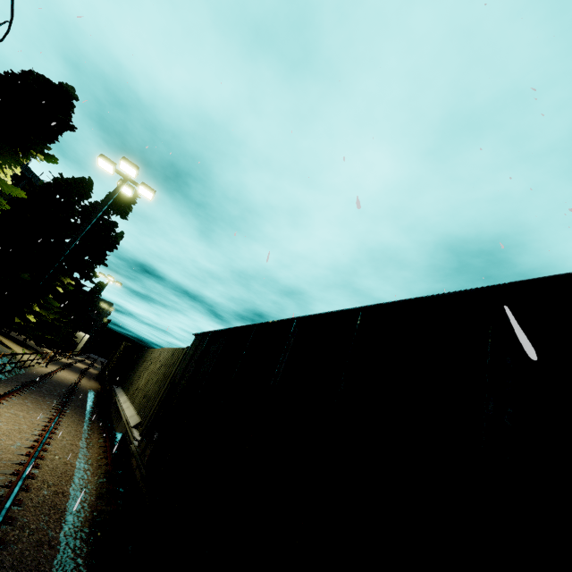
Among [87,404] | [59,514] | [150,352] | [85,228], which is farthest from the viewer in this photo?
[87,404]

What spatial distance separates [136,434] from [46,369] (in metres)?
24.6

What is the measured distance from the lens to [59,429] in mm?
10719

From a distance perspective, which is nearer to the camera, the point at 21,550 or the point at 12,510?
the point at 21,550

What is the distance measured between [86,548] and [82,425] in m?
9.70

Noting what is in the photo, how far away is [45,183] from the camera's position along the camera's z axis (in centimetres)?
1769

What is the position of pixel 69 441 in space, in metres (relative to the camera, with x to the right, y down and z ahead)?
(-7.68, 5.49, 10.13)

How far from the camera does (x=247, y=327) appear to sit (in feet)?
16.6

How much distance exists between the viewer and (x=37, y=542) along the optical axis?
4812 millimetres

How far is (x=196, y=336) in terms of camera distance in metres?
7.75

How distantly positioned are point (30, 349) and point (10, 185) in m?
30.9

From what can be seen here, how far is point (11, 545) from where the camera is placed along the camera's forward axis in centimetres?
444

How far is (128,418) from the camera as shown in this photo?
9.41 meters

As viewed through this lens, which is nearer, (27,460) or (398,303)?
(398,303)

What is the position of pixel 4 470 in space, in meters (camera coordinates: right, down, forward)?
(-6.32, 4.15, 6.43)

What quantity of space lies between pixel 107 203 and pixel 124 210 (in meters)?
20.9

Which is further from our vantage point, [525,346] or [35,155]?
[35,155]

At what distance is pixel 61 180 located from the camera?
1892 cm

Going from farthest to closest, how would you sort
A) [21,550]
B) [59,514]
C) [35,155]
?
1. [35,155]
2. [59,514]
3. [21,550]

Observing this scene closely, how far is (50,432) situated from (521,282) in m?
13.5

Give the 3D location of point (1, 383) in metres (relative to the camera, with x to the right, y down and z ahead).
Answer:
(-14.11, 4.85, 14.17)

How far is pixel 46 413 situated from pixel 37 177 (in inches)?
790

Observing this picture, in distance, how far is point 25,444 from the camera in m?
8.23
